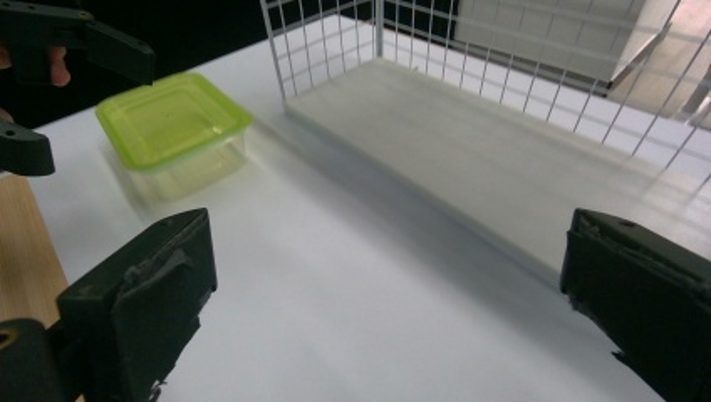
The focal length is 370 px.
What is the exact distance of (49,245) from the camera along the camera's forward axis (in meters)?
0.300

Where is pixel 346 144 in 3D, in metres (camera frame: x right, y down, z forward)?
(-0.008, -0.053, 0.351)

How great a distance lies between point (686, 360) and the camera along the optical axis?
0.061 metres

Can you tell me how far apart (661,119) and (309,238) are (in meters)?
0.363

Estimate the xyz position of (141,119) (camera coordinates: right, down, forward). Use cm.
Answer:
(-21.7, -8.2, 36.9)

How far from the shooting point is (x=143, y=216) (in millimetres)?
317

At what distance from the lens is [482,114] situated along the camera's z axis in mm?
364

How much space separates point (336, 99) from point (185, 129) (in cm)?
16.2

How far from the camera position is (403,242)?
27.9cm

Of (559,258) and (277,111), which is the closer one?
(559,258)

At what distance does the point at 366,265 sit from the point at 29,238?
0.287m

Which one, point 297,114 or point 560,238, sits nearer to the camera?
point 560,238

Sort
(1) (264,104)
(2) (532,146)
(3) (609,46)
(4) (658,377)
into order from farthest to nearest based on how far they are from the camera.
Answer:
(3) (609,46) > (1) (264,104) > (2) (532,146) > (4) (658,377)

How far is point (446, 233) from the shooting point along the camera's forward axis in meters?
0.281

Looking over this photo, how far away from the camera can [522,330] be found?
0.226m

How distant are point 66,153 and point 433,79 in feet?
1.350

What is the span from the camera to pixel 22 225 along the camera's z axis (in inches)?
12.51

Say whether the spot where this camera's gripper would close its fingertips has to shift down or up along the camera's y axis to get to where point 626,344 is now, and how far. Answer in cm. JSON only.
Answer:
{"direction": "down", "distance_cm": 2.2}

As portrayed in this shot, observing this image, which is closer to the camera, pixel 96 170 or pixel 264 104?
pixel 96 170

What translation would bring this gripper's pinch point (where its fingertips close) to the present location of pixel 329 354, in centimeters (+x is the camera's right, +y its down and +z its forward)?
(-2.5, 8.9, 11.3)

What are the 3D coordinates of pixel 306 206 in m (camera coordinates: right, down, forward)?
(-0.042, 0.005, 0.314)

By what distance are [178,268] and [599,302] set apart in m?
0.089

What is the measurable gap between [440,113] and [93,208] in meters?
0.340

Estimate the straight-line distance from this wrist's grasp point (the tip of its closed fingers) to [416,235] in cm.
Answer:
17.6

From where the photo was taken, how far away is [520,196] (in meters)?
0.282

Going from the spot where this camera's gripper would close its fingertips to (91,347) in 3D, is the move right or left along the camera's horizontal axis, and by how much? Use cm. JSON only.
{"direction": "left", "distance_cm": 5.0}

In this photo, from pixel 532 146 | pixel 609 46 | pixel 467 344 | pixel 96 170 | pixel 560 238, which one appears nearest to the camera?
pixel 467 344
